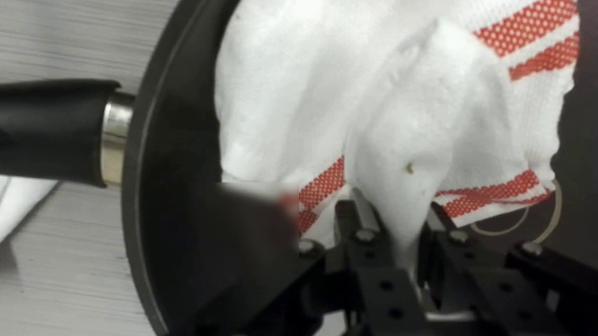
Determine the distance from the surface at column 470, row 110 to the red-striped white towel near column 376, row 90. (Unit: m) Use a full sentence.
Measured point to point, the surface at column 470, row 110 and the red-striped white towel near column 376, row 90 are 0.032 metres apart.
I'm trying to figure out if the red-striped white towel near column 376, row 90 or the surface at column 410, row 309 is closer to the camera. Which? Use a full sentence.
Of the red-striped white towel near column 376, row 90 and the surface at column 410, row 309, the camera is closer to the surface at column 410, row 309.
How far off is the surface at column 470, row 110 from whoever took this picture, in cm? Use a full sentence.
The distance between the lens and the surface at column 470, row 110 is 13.8 centimetres.
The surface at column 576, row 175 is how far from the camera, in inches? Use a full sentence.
Looking through the camera, the surface at column 576, row 175 is about 7.6 inches away.
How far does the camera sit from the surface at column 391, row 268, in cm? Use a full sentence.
The distance from the camera to the surface at column 391, row 268 is 10.6 centimetres.
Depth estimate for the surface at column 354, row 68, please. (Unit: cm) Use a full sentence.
The surface at column 354, row 68 sits 14.5 centimetres from the camera.
